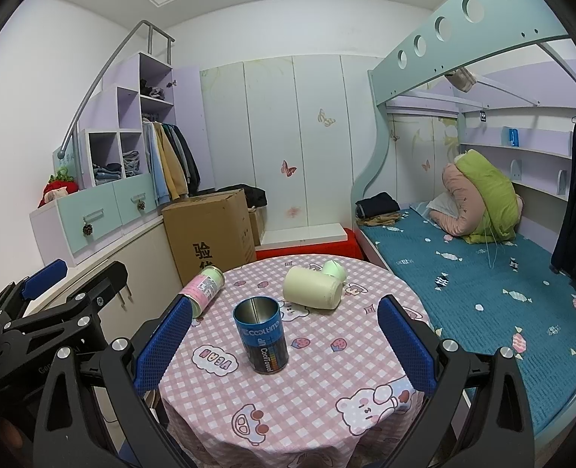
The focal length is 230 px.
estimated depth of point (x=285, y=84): 157.1 centimetres.
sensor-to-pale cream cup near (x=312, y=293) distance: 43.6 centimetres.
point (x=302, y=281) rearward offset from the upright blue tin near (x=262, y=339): 16.2 centimetres.
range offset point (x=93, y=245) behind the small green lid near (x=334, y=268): 26.5 centimetres.
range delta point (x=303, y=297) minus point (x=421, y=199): -139.9 centimetres.
